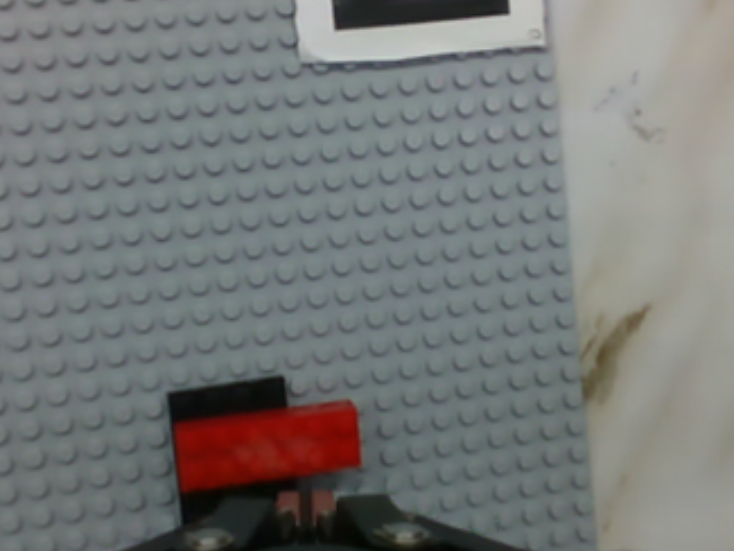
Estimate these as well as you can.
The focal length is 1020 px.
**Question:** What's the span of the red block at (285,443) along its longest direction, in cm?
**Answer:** Approx. 4.8 cm.

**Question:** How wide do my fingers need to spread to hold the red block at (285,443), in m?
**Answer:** Approx. 0.018 m.

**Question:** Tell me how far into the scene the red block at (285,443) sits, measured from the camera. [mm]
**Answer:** Approx. 270 mm.

